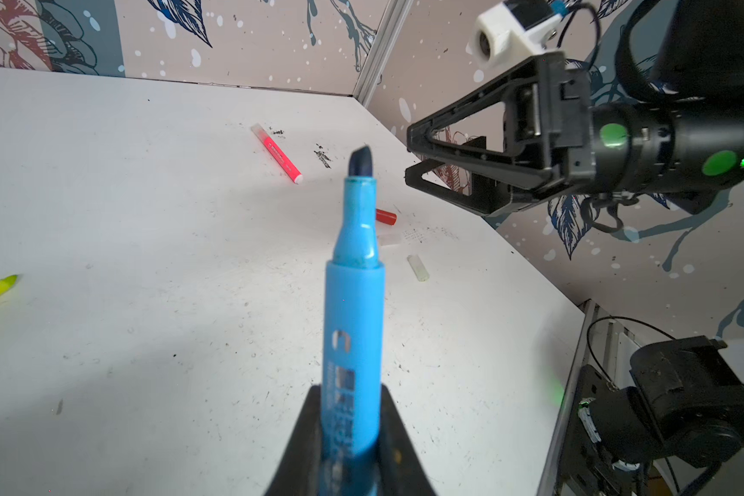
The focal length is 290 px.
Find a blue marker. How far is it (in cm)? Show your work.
Pixel: (355, 271)
Endpoints: (324, 320), (382, 322)
Size in pixels = sqrt((382 - 324)^2 + (322 - 320)^2) = 58 px
Actual size: about 1.3 cm
Distance = focal length * actual size / size in pixels = 290 * 1.3 / 58 = 6.5 cm
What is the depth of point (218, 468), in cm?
20.1
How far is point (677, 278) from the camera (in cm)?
49.6
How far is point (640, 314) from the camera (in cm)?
54.4
